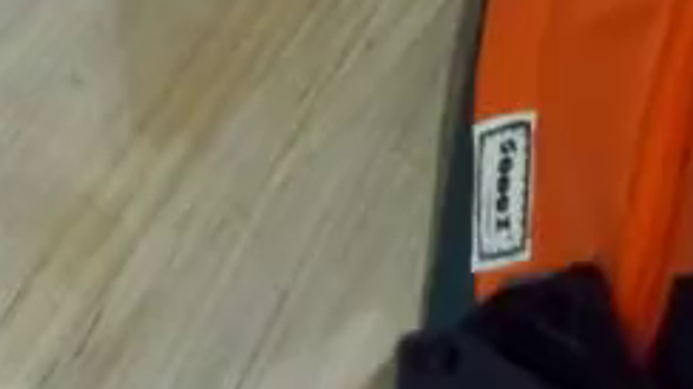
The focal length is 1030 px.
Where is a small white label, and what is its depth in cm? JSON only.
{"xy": [501, 134], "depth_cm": 23.9}
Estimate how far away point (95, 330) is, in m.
0.27
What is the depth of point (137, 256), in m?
0.27
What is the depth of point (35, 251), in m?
0.27
